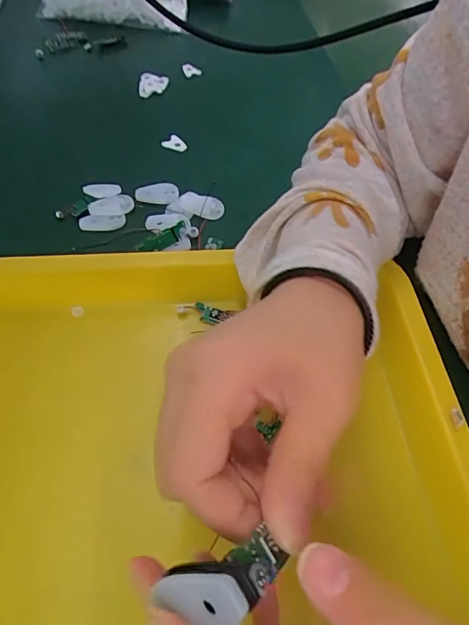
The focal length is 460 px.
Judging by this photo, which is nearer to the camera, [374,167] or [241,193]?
[374,167]

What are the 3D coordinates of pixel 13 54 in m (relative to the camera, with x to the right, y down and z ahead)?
(-0.254, -0.296, 0.524)

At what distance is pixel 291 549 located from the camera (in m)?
0.138

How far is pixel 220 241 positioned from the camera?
14.28 inches

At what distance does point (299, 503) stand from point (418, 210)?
215 millimetres

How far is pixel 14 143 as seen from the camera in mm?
461

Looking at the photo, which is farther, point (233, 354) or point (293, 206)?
point (293, 206)

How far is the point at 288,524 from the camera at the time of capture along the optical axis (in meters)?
0.142

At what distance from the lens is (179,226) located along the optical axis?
35.4 centimetres

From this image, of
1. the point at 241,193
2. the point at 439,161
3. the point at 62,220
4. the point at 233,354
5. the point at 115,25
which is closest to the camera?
the point at 233,354

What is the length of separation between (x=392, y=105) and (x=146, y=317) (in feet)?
0.662

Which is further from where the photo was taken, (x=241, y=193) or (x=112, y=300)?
(x=241, y=193)

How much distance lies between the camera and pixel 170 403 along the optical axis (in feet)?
0.492

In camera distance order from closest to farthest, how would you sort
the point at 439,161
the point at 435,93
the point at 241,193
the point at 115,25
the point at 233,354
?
the point at 233,354, the point at 435,93, the point at 439,161, the point at 115,25, the point at 241,193

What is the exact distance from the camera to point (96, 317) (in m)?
0.314

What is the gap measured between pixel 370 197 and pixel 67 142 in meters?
0.331

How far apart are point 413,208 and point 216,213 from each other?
0.516 ft

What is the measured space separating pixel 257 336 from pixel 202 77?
0.457m

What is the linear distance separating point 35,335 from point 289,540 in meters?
0.231

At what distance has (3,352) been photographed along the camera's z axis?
29.8 cm

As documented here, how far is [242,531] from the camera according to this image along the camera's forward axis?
143 mm

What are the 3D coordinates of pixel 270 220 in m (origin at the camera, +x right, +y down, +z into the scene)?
(0.021, -0.055, 0.274)

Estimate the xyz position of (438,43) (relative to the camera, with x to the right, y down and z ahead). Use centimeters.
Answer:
(10.0, -13.2, 22.5)
